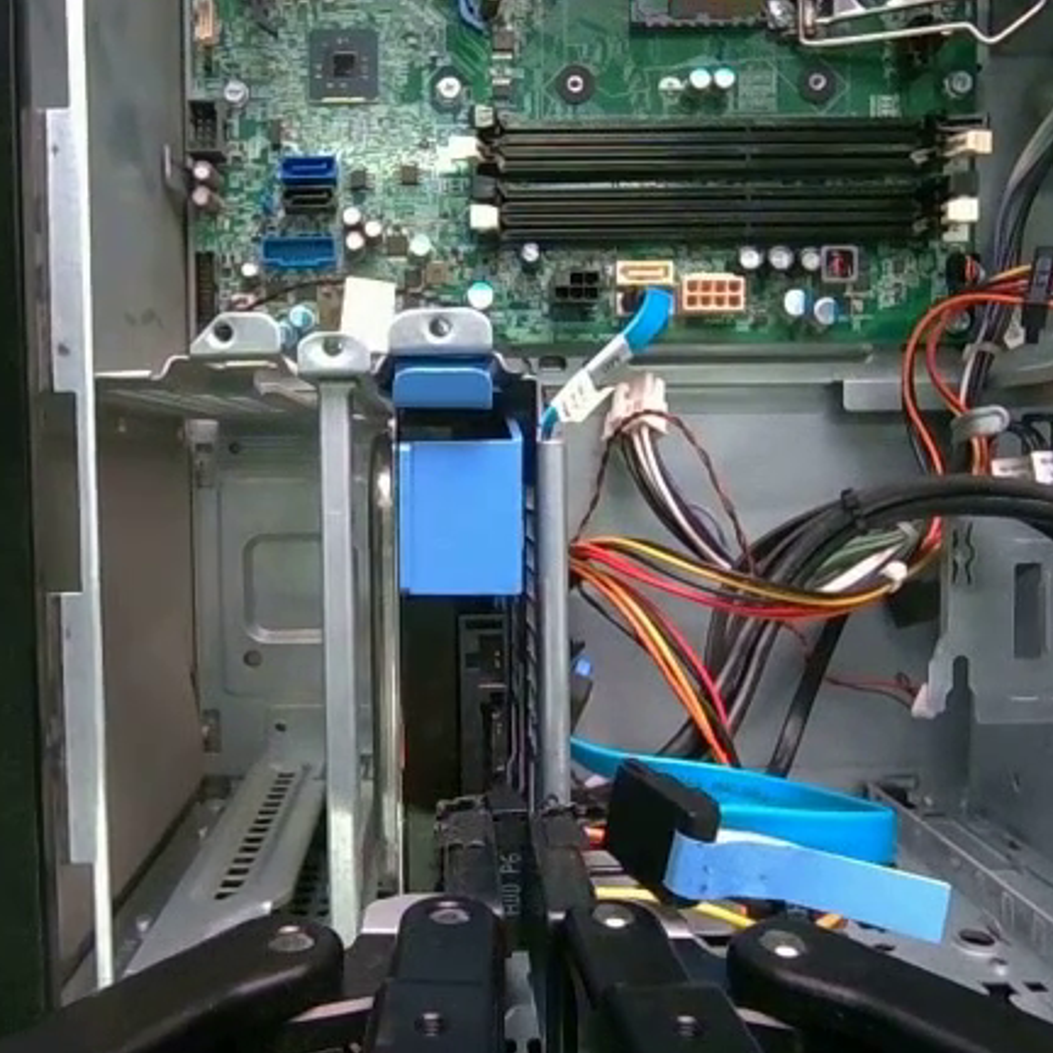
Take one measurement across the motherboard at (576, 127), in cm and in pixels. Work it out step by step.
True size ≈ 24.0 cm
Edges: (188, 127), (971, 127)
Size in the image = 971 − 188 = 783 px
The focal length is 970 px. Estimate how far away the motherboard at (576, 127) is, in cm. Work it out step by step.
Distance = focal length × true size / size in the image = 970 × 24.0 / 783 = 29.7 cm
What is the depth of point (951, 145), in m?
0.288
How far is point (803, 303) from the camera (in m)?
0.298
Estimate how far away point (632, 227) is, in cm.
29.9
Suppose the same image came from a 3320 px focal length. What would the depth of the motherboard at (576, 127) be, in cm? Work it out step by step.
Distance = focal length × true size / size in the image = 3320 × 24.0 / 783 = 101.8 cm
